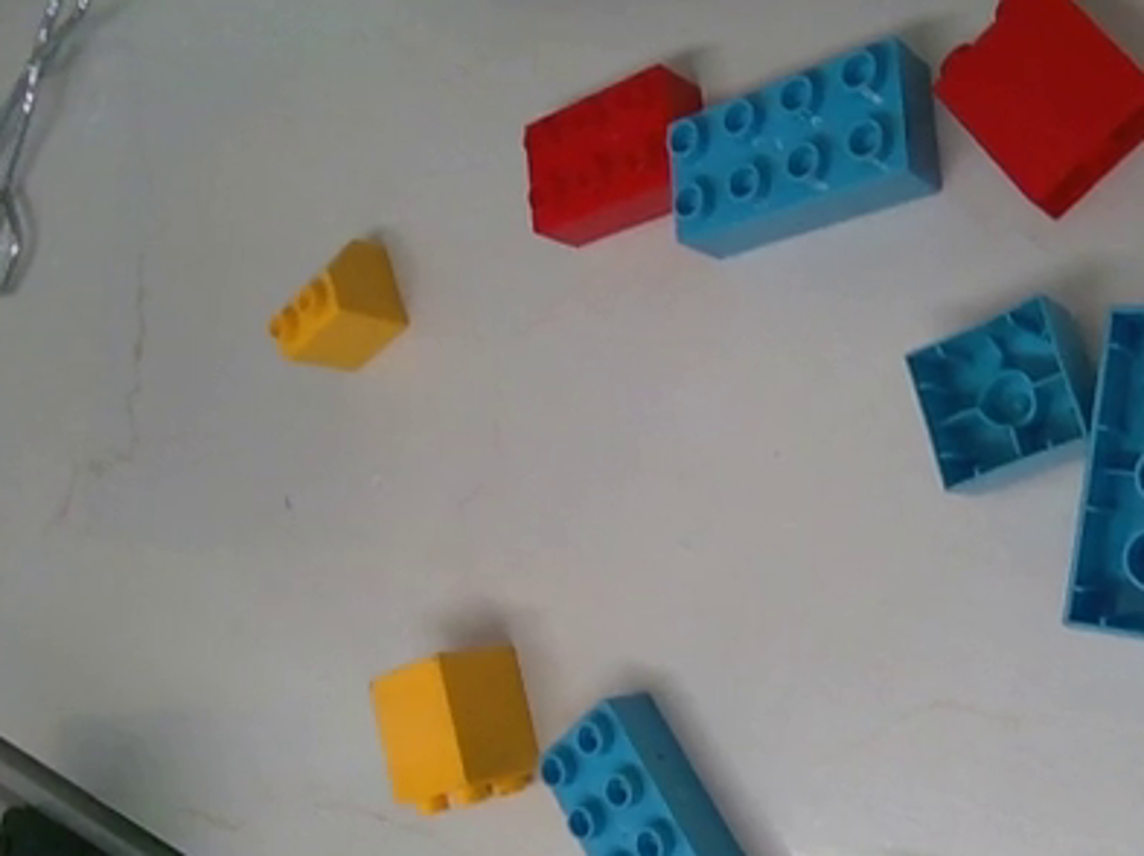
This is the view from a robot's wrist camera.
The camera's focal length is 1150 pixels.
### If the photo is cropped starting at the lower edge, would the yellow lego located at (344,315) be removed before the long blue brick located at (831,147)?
yes

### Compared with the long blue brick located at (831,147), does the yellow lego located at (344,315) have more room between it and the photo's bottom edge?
no

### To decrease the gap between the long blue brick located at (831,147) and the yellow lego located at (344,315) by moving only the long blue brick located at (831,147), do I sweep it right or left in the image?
left

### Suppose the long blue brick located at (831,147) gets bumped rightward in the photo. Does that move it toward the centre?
no

